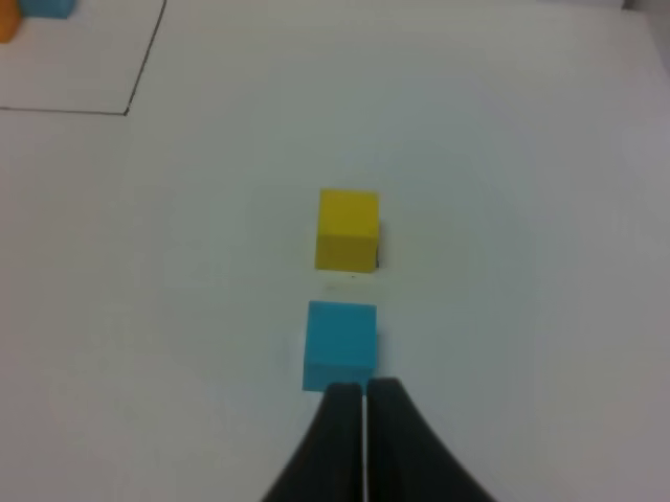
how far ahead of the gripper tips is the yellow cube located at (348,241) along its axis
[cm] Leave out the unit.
27.7
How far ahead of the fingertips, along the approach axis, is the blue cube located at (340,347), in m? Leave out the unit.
0.207
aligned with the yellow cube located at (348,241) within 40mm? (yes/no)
No
